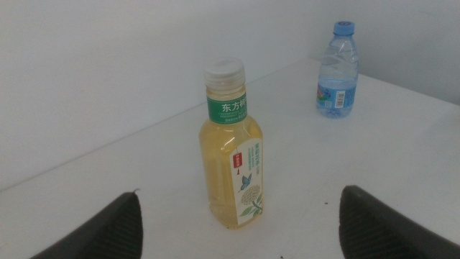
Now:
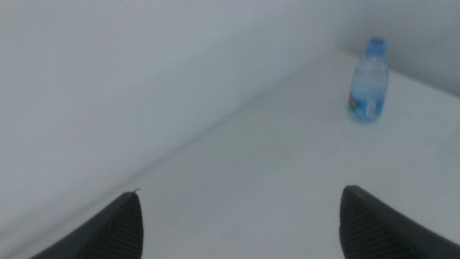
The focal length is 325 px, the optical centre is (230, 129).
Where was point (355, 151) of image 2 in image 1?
[322, 145]
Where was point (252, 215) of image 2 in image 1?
[198, 207]
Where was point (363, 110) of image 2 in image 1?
[331, 100]
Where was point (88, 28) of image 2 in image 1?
out of view
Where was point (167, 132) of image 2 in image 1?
[112, 115]
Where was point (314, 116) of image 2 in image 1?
[281, 113]
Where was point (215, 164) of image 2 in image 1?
[165, 156]
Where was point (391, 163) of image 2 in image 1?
[362, 156]
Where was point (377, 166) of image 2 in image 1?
[346, 159]
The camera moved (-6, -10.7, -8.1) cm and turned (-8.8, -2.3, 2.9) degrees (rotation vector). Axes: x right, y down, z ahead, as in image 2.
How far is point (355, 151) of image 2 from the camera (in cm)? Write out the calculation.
Same point in image 1: (322, 145)
Lens distortion: small
Corrected for the turn = (322, 145) rotated by (8.8, 2.3, -2.9) degrees = (336, 90)
Shift in y = 90 − 151 = -61 px
Pixels from centre = 90 − 129 = -39 px
Depth = (focal length × move down − pixels from centre × move ahead) / shift = (325 × (-10.7) − (-39) × (-8.1)) / (-61) = (-3477.5 − 315.9) / (-61) = -3793.4 / (-61) = 62.2 cm
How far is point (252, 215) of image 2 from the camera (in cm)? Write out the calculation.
Same point in image 1: (198, 207)
Lens distortion: small
Corrected for the turn = (198, 207) rotated by (8.8, 2.3, -2.9) degrees = (214, 157)
Shift in y = 157 − 215 = -58 px
Pixels from centre = 157 − 129 = 28 px
Depth = (focal length × move down − pixels from centre × move ahead) / shift = (325 × (-10.7) − 28 × (-8.1)) / (-58) = (-3477.5 − (-226.8)) / (-58) = -3250.7 / (-58) = 56.0 cm
